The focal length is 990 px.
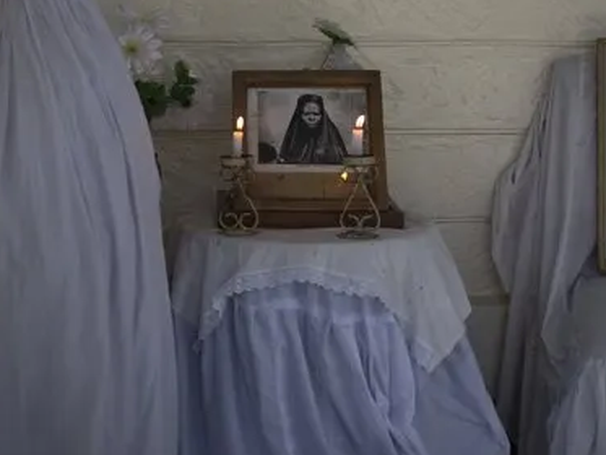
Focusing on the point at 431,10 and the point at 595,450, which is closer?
the point at 595,450

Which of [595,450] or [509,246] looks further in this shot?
[509,246]

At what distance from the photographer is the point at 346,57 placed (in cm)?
251

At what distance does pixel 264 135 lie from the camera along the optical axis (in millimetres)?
2354

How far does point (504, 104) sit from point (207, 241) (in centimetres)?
101

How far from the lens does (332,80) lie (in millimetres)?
2349

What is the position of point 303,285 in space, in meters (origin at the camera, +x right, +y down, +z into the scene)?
(0.00, 0.12, 2.12)

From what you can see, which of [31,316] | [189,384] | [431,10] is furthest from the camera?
[431,10]

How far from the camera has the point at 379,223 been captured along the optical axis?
7.20ft

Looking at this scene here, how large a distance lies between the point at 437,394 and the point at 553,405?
0.31 m

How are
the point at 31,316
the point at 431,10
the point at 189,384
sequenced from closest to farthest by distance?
the point at 31,316
the point at 189,384
the point at 431,10

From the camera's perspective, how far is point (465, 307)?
2255 mm

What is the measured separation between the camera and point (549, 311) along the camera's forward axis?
8.23 feet

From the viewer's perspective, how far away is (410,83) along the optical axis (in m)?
2.69

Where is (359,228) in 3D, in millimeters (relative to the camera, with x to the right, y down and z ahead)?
(126, 2, 2181)

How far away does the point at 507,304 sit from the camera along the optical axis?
9.08ft

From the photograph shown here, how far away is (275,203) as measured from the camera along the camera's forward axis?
7.51ft

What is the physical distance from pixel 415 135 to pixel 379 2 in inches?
14.8

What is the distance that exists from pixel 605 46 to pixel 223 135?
3.42 feet

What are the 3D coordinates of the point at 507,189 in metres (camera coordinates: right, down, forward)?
(0.56, -0.10, 2.69)

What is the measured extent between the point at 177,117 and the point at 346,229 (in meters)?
0.71

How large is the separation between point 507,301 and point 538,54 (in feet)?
2.26

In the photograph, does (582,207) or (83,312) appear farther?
(582,207)
